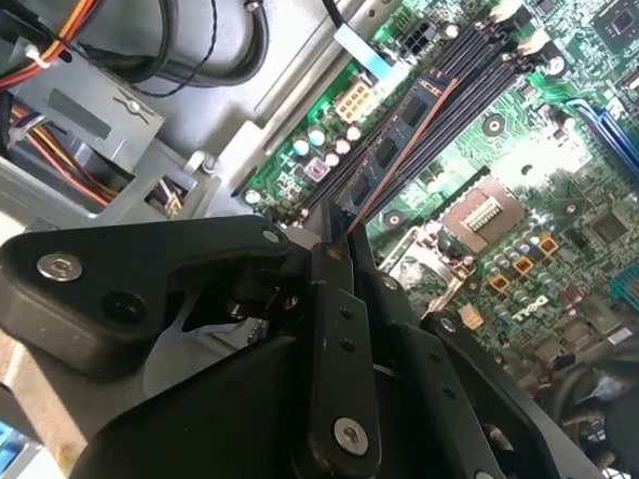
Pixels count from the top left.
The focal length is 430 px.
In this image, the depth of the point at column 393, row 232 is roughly 10in.
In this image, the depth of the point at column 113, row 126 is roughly 7in.
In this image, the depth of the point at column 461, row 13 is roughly 8in.
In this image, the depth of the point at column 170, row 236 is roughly 4in.
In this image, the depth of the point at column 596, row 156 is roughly 9in.
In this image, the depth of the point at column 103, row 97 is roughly 7in.
